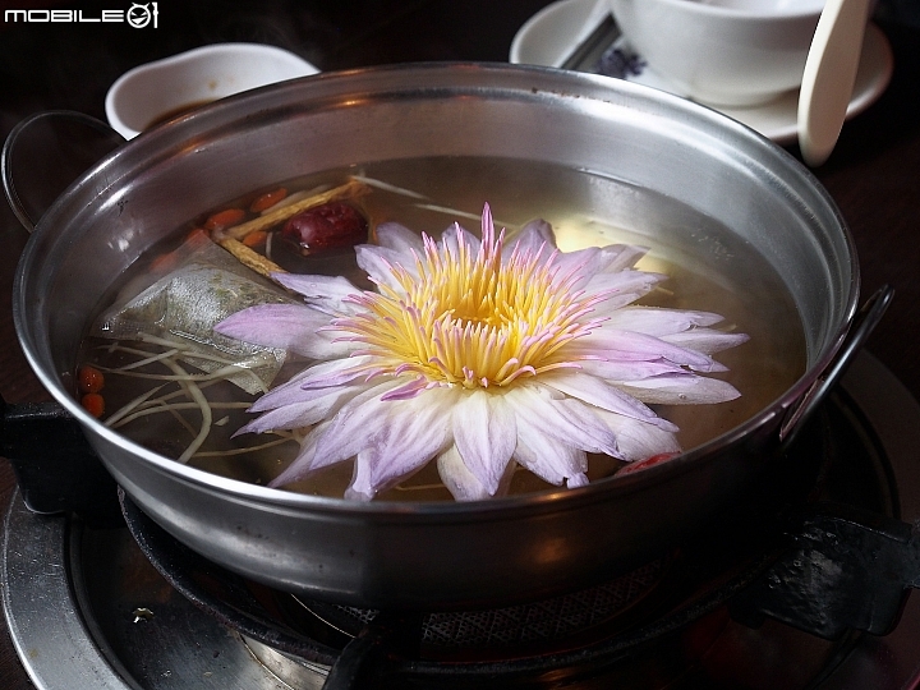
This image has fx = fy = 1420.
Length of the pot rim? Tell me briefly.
About 21.8cm.

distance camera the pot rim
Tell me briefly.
Around 35.4cm.

